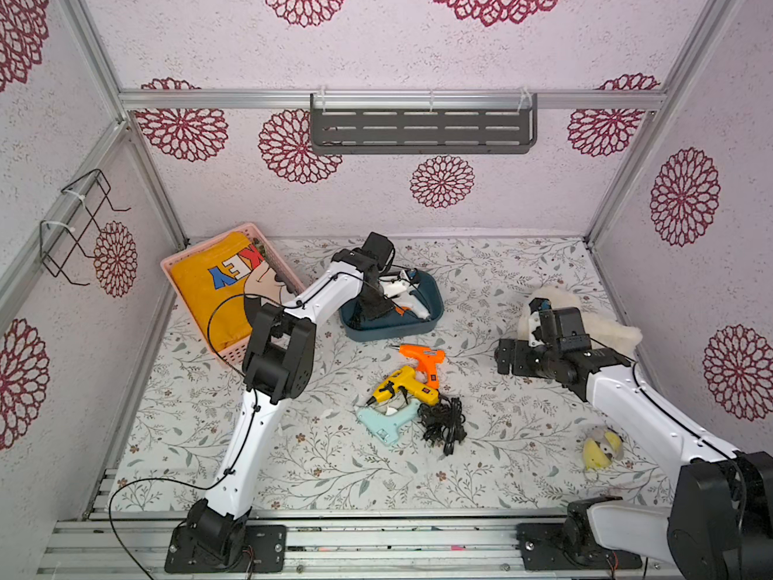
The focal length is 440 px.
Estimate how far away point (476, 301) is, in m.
1.107
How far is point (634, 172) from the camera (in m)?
1.084
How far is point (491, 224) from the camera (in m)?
1.266
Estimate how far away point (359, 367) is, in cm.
98.7
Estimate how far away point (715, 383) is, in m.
0.855
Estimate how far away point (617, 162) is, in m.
1.106
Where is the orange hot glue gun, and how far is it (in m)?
(427, 359), 0.979 m
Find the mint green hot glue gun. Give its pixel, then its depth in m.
(385, 426), 0.878 m
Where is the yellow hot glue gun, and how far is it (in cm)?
(404, 379), 94.0 cm
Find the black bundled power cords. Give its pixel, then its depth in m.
(443, 422), 0.874 m
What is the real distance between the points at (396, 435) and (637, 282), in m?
0.725
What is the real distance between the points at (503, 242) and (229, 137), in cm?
78.1
